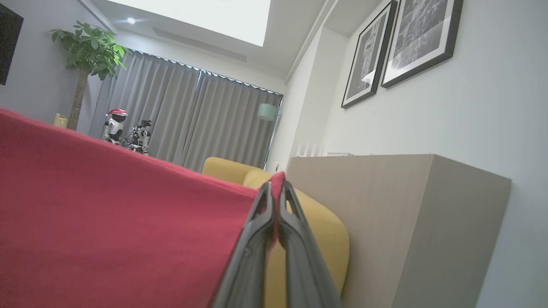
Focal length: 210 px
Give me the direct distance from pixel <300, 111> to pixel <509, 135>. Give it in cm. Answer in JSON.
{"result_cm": 162}
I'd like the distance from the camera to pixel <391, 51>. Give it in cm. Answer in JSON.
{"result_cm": 120}
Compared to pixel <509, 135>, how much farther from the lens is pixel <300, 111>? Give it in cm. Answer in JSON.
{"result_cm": 149}
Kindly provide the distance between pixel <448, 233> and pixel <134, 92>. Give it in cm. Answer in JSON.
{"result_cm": 442}
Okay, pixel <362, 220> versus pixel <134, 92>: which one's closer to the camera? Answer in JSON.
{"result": "pixel <362, 220>"}
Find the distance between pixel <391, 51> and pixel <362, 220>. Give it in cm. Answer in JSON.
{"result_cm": 108}
